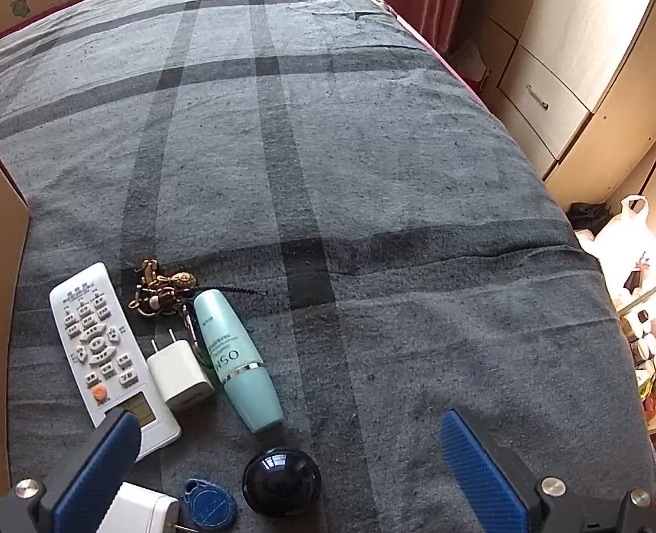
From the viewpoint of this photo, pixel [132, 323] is 0.209 metres away.
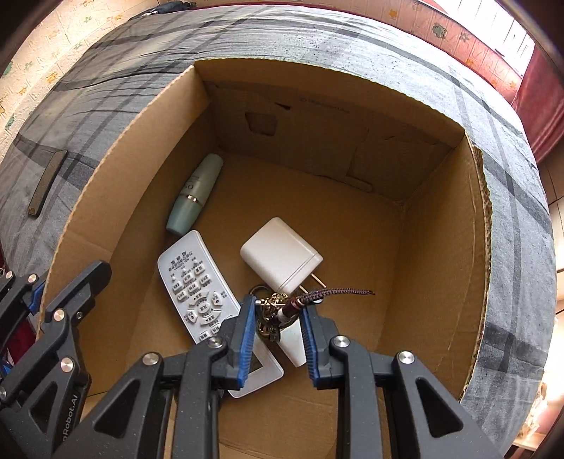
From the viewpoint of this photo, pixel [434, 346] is 0.087 metres away.
